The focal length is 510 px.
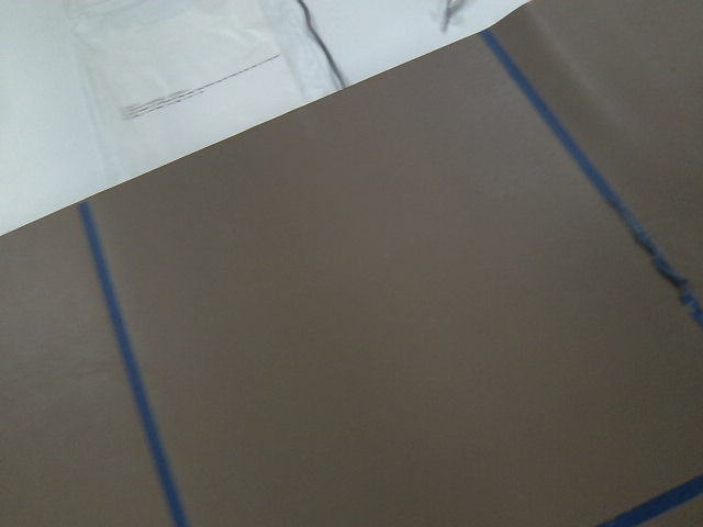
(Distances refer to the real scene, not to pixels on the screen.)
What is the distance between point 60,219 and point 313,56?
0.915 feet

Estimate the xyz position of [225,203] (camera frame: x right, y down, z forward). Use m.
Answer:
(-0.111, -0.055, 0.448)

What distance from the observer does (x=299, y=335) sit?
40.8 cm

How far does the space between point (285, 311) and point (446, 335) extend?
13.0 cm

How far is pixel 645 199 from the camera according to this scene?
405 mm

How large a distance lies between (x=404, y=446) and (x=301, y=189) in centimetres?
22.6

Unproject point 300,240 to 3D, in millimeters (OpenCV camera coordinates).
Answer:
(-43, -22, 430)

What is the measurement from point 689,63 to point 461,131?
20.2 cm

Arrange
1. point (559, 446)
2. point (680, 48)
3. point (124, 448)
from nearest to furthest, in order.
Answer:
point (559, 446) → point (124, 448) → point (680, 48)

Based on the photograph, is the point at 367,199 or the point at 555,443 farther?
the point at 367,199

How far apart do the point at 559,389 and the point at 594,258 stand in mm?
105

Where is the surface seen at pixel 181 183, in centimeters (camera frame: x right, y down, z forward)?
(-15.3, -7.4, 45.9)

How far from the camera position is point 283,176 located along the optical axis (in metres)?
0.45

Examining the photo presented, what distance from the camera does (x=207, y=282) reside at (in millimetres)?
430

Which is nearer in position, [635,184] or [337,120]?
[635,184]

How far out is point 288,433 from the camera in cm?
38.8

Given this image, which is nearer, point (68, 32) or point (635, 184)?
point (635, 184)

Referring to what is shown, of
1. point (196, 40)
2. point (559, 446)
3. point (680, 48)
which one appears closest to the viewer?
point (559, 446)

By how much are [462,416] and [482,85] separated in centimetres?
28.3

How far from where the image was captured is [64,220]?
1.516ft

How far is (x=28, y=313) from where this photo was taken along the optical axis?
0.44 meters

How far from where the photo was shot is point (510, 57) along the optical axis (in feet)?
1.50

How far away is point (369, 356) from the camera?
0.40 meters
